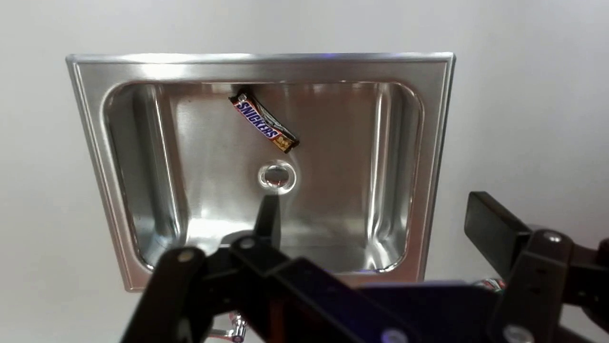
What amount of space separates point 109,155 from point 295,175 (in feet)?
0.932

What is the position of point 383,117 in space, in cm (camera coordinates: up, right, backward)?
(7.9, 12.0, -55.2)

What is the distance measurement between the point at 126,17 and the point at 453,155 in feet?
1.487

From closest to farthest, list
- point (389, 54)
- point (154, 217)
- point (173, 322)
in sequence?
point (173, 322) < point (389, 54) < point (154, 217)

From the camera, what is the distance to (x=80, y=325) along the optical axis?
60.0 centimetres

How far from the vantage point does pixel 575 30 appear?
41.7 cm

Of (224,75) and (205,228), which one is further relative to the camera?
(205,228)

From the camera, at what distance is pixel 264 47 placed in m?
0.425

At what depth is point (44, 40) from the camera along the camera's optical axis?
0.421m

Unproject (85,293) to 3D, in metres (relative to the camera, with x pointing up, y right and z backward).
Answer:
(-0.207, -0.367, -0.574)

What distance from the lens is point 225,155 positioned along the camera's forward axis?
1.947 ft

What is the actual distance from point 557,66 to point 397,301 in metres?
0.478

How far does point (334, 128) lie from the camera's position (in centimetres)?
57.3

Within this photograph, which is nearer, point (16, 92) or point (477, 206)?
point (477, 206)

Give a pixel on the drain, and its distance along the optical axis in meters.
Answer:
(277, 176), 0.610 meters

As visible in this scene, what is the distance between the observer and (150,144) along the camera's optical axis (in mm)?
548

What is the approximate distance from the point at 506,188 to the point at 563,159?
8.1cm

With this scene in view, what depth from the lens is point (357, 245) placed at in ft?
2.076
